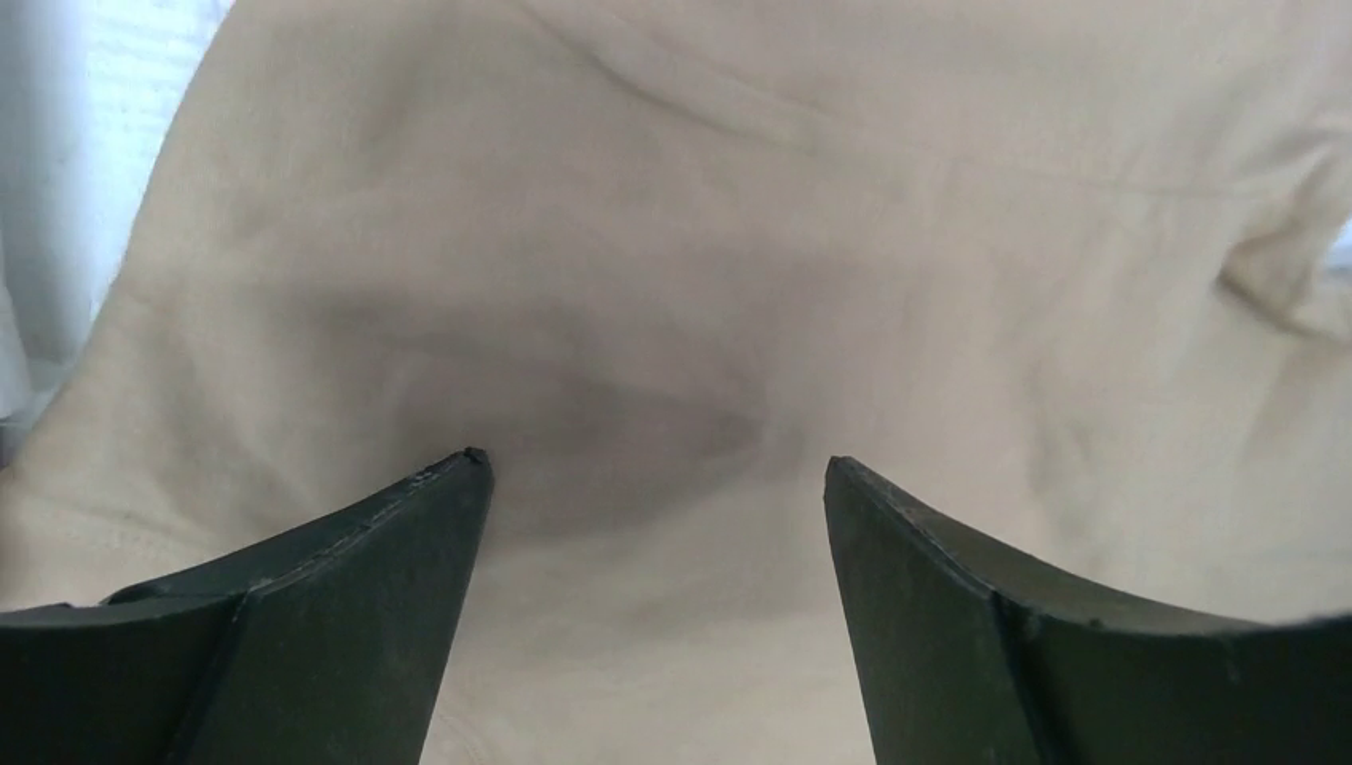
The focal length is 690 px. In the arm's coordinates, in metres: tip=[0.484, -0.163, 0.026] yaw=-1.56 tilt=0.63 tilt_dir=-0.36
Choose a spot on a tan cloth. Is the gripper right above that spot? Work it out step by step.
Tan cloth: at (673, 247)
Going straight down, the gripper lands at: (636, 448)
Gap right in the image ~ 0.008 m
Gap up in the image ~ 0.046 m
Image right, in the arm's axes = (cos(yaw), sin(yaw)) = (cos(-1.56), sin(-1.56)) = (0.011, -1.000)
Image up, in the arm's axes = (-sin(yaw), cos(yaw)) = (1.000, 0.011)
Move = gap right * image right + gap up * image up = 0.008 * (0.011, -1.000) + 0.046 * (1.000, 0.011) = (0.046, -0.007) m
New position = tip + move = (0.484, -0.163) + (0.046, -0.007) = (0.530, -0.170) m
Distance to move = sqrt(0.046**2 + (-0.007)**2) = 0.047 m
Lined up (within 0.02 m)? 0.047 >= 0.02, so no
